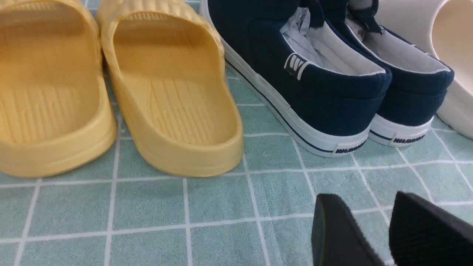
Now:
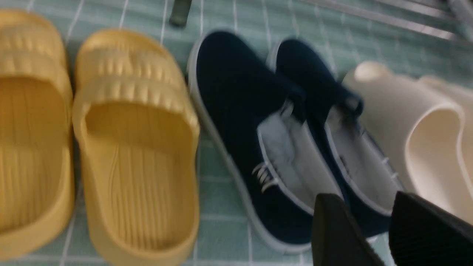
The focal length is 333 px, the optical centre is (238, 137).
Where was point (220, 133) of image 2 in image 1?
[245, 54]
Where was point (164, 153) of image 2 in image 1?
[195, 79]
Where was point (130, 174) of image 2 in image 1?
[166, 96]
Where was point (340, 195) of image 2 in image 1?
[380, 63]
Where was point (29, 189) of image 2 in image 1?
[71, 112]
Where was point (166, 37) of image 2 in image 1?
hidden
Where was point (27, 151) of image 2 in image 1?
[63, 87]
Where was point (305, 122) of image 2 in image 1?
[325, 22]
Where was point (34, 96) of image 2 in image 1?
[63, 51]
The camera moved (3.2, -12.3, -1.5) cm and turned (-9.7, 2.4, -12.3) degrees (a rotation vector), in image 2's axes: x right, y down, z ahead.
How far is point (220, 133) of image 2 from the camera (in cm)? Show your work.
In image 1: (245, 54)
Lens distortion: small
Without the rotation = (245, 54) rotated by (9.7, -2.4, 12.3) degrees = (256, -6)
Disparity in y = -6 - 133 = -139 px
Pixels from centre = -6 - 137 = -143 px
Depth = (focal length * move down - pixels from centre * move ahead) / disparity = (333 * (-12.3) - (-143) * (-1.5)) / (-139) = (-4095.9 - 214.5) / (-139) = -4310.4 / (-139) = 31.0 cm
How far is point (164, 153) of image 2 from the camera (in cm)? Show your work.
In image 1: (195, 79)
Lens distortion: small
Without the rotation = (195, 79) rotated by (9.7, -2.4, 12.3) degrees = (199, 8)
Disparity in y = 8 - 153 = -145 px
Pixels from centre = 8 - 137 = -129 px
Depth = (focal length * move down - pixels from centre * move ahead) / disparity = (333 * (-12.3) - (-129) * (-1.5)) / (-145) = (-4095.9 - 193.5) / (-145) = -4289.4 / (-145) = 29.6 cm
